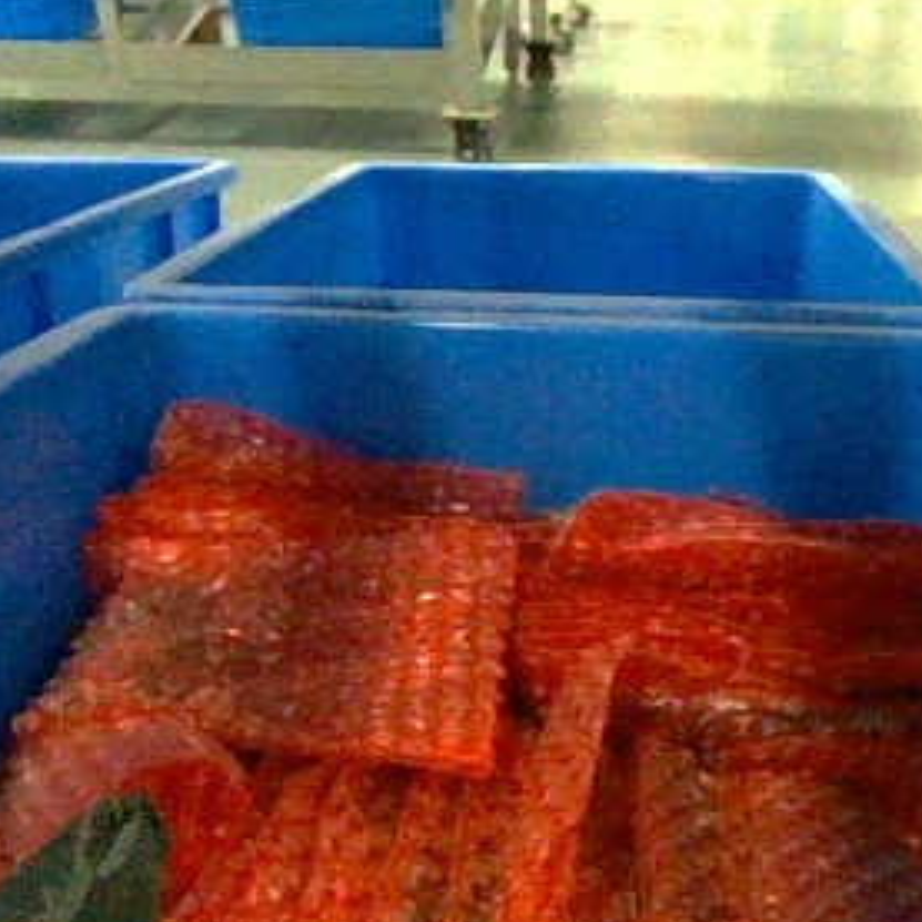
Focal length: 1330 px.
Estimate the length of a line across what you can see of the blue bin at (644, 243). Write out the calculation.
Physical size ≈ 34.5 cm
Edges: (229, 233), (918, 250)
Size in pixels = sqrt((918 - 229)^2 + (250 - 233)^2) = 689 px
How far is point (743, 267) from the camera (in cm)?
95.8
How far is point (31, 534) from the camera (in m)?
0.42
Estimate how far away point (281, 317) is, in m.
0.51
